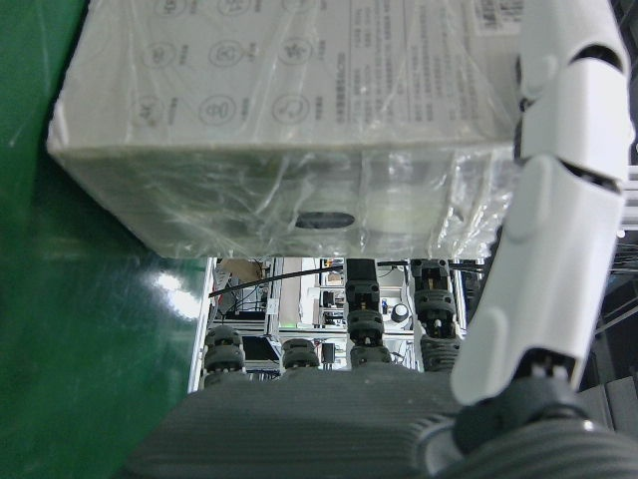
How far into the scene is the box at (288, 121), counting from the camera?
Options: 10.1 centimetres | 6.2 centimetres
10.1 centimetres
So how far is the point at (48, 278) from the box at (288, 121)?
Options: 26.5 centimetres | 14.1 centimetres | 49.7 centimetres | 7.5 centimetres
7.5 centimetres
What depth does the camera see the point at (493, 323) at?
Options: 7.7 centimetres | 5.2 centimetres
7.7 centimetres
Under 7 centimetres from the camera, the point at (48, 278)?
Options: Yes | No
No
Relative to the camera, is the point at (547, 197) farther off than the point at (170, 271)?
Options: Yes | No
No
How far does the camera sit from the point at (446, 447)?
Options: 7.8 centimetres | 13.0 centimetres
7.8 centimetres
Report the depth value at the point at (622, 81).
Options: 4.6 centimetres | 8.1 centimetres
8.1 centimetres
